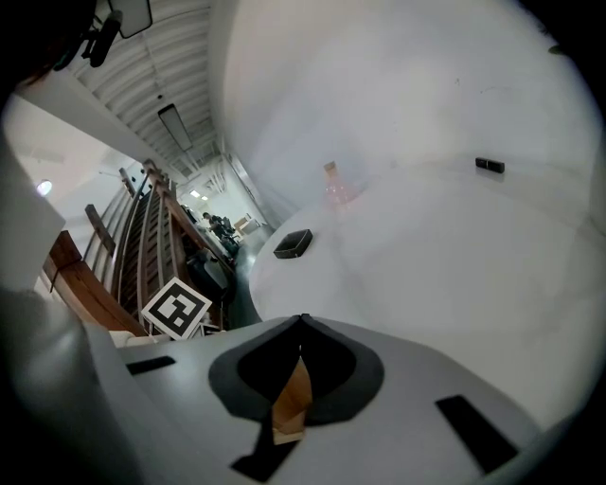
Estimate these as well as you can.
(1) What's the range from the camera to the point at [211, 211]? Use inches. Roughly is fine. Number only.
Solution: 142
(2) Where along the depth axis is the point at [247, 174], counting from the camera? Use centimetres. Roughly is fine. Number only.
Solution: 218
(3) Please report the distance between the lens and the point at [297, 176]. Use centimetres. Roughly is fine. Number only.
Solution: 107
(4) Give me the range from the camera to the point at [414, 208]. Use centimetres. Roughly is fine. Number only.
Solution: 19
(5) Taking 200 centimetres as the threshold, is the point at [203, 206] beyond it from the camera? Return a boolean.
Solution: True
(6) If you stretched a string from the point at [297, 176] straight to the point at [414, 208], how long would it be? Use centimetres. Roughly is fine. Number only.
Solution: 103
